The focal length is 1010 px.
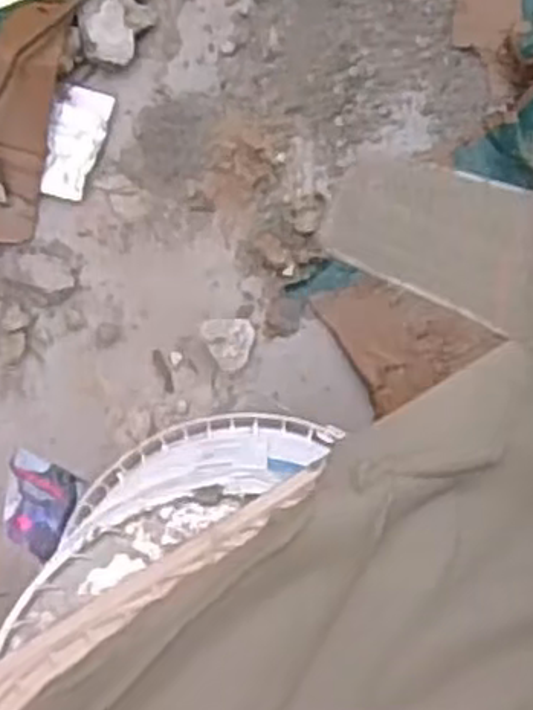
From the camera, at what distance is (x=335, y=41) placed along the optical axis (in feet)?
3.037

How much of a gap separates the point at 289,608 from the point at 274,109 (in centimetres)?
54.9

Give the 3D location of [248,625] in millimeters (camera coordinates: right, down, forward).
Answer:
(-9, 134, 505)

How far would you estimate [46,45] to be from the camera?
2.954 feet

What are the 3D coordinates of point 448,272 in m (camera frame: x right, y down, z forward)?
(0.101, -0.046, 0.551)

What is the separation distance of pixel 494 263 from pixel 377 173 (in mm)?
86

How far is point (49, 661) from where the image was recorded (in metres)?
0.525

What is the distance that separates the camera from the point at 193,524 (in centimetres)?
54.1

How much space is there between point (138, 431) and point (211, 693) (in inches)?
17.35

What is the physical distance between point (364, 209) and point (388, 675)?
0.830 ft

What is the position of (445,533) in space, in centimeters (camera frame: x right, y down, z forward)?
(9.3, 9.3, 51.9)

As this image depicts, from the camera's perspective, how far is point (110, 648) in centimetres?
51.3

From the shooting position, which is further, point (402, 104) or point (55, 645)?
point (402, 104)

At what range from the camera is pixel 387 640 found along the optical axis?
514mm

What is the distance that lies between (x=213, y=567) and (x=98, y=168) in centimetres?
51.6

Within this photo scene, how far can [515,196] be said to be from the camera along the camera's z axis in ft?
1.753

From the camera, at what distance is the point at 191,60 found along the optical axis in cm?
93.0

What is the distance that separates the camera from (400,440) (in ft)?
1.692

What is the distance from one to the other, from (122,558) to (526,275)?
260mm

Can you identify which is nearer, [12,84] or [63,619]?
[63,619]
